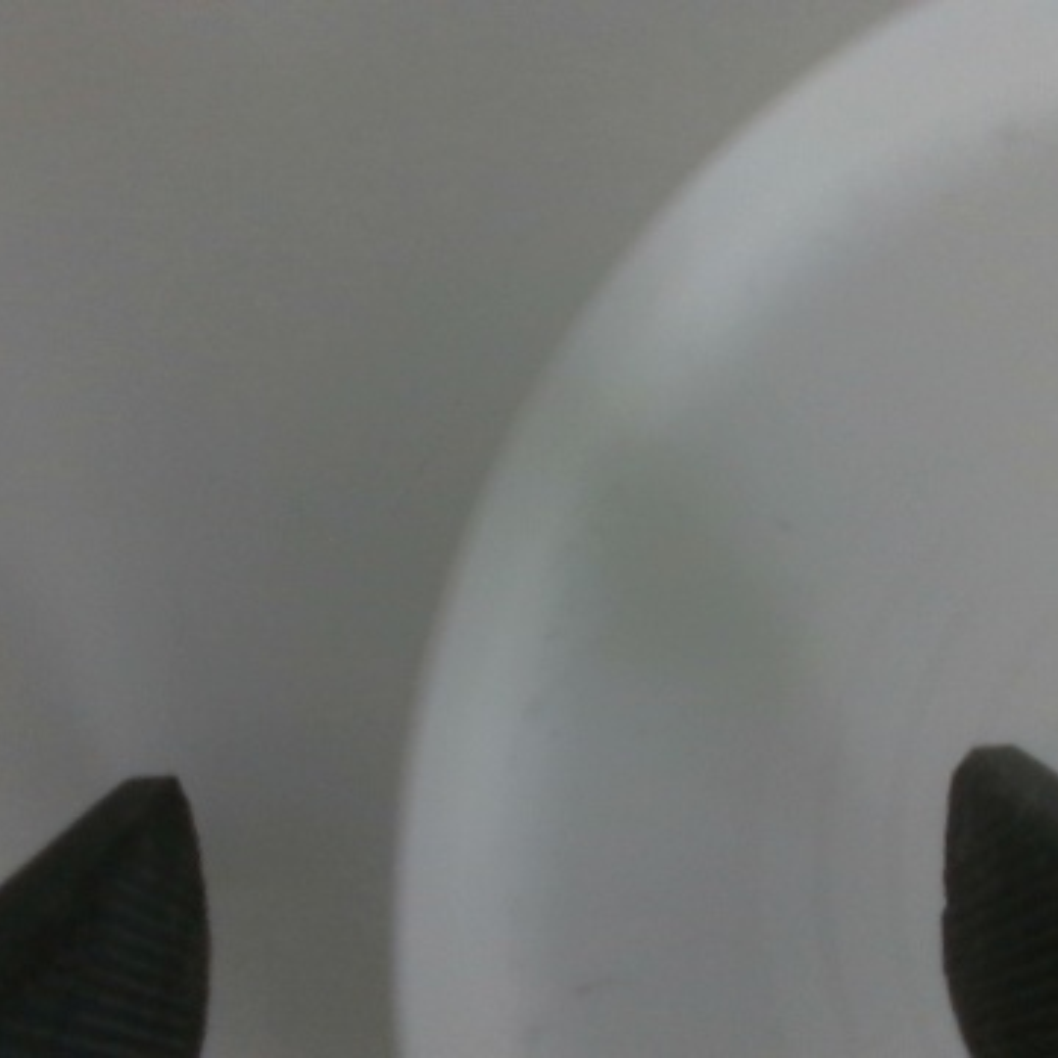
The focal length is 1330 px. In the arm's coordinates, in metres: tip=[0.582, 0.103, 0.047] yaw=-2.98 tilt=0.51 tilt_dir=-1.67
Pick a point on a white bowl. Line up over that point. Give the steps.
White bowl: pixel (983, 501)
Spot straight below the gripper: (539, 841)
Gap right in the image ≈ 0.055 m
Gap up in the image ≈ 0.038 m
Image right, in the arm's axes = (cos(yaw), sin(yaw)) = (cos(-2.98), sin(-2.98)) = (-0.987, -0.161)
Image up, in the arm's axes = (-sin(yaw), cos(yaw)) = (0.161, -0.987)
Move = gap right × image right + gap up × image up = 0.055 × (-0.987, -0.161) + 0.038 × (0.161, -0.987) = (-0.048, -0.046) m
Target = tip + move = (0.582, 0.103) + (-0.048, -0.046) = (0.534, 0.057) m
Distance to move = √((-0.048)² + (-0.046)²) = 0.066 m
Lined up to begin with (within 0.02 m)? 0.066 ≥ 0.02, so no
